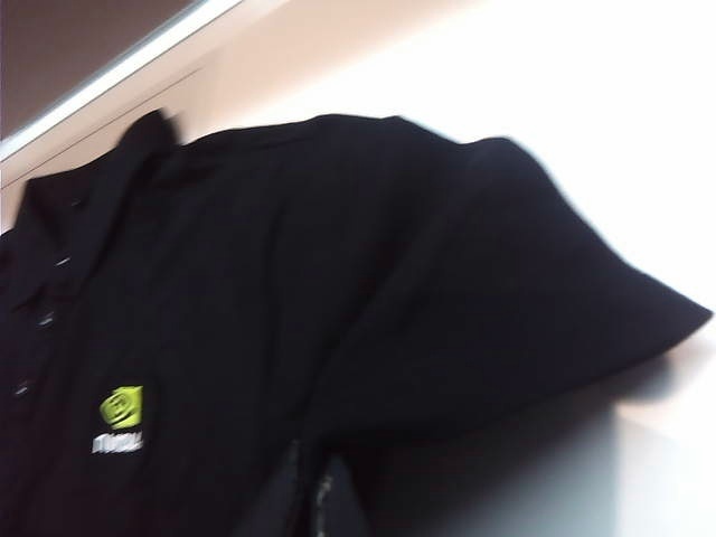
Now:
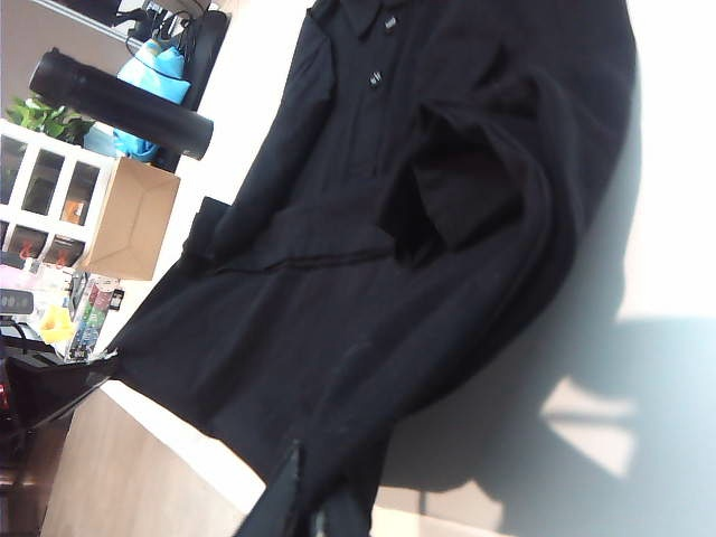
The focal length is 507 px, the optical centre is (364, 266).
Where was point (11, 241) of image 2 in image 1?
out of view
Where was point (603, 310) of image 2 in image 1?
out of view
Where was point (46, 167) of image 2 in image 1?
out of view
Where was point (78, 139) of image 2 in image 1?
out of view
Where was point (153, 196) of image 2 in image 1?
out of view
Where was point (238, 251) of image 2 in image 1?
out of view
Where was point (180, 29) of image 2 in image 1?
out of view
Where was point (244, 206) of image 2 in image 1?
out of view
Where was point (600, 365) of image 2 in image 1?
out of view
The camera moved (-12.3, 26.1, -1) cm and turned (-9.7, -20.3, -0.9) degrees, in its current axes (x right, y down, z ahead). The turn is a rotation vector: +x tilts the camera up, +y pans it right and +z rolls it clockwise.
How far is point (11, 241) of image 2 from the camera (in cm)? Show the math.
In image 1: out of view, so can't triangulate
Depth by eye ~ 74.9 cm
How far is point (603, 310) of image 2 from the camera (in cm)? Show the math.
In image 1: out of view, so can't triangulate
Depth by eye ~ 20.5 cm
